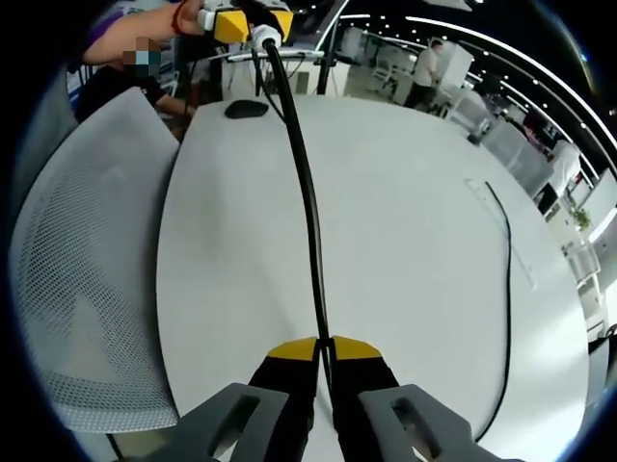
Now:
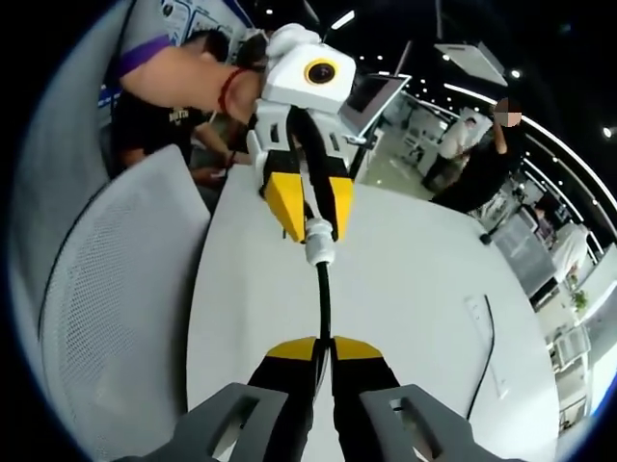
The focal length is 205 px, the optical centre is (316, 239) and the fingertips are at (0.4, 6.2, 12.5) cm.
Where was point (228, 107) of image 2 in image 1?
[180, 26]
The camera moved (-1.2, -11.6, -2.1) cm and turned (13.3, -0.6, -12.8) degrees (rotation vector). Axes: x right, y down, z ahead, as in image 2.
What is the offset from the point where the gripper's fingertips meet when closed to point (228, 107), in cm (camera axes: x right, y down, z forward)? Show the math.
Same point in image 1: (180, 26)
Lens distortion: too large to triangulate
Estimated depth ≈ 19.3 cm
Right of the camera ≈ -10.7 cm
Down from the camera ≈ -16.0 cm
Offset = (right, down, depth) - fingertips = (-10.7, -16.0, 19.3) - (0.4, 6.2, 12.5) = (-11.1, -22.2, 6.8) cm
Between the fingers? no
